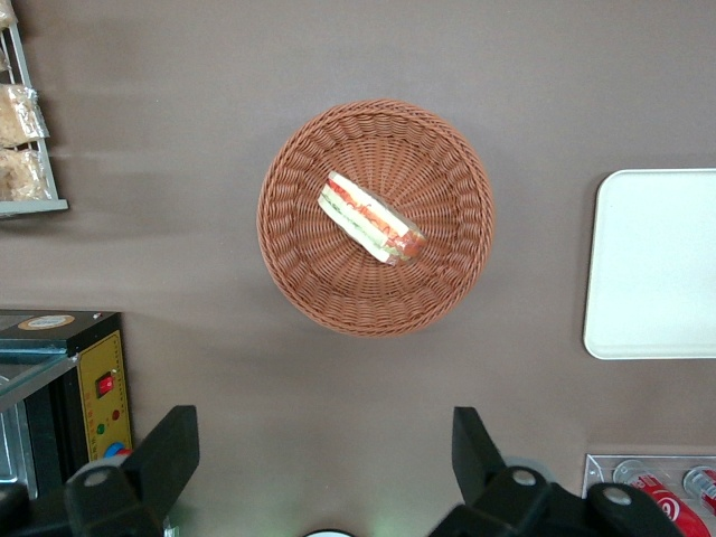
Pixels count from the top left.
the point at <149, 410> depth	0.655 m
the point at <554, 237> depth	0.593 m
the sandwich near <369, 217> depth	0.490 m
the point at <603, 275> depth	0.601 m
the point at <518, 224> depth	0.590 m
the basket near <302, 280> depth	0.578 m
